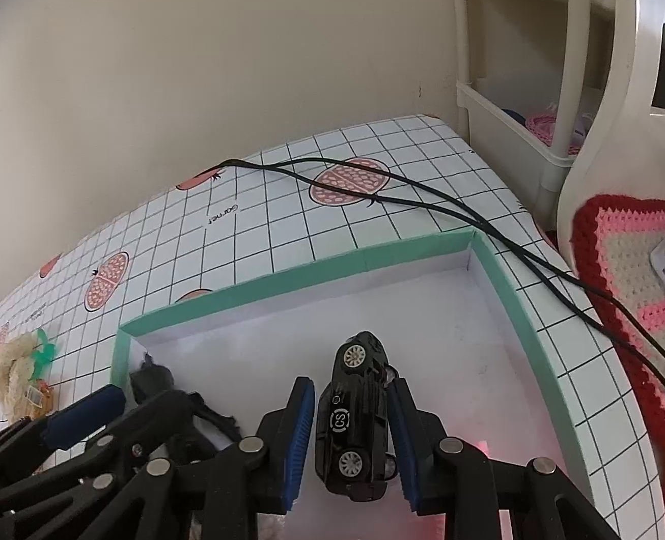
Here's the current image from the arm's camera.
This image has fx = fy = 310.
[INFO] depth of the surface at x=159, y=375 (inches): 5.7
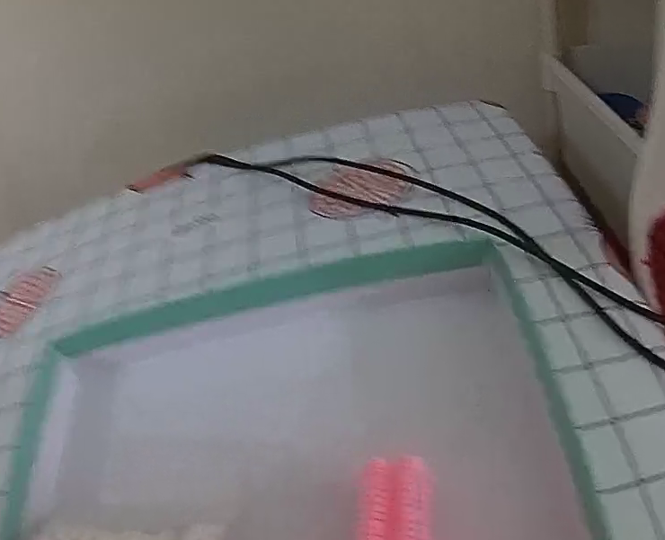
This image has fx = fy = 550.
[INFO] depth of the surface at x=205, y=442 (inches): 8.8
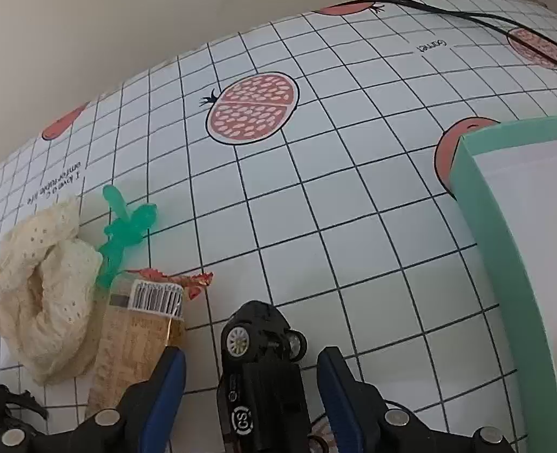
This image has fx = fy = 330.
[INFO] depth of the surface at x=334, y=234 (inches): 5.7
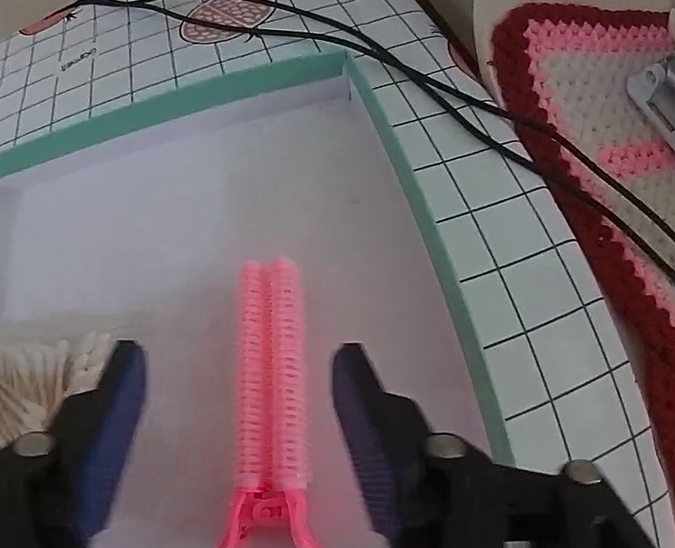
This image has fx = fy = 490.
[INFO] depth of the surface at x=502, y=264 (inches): 7.6
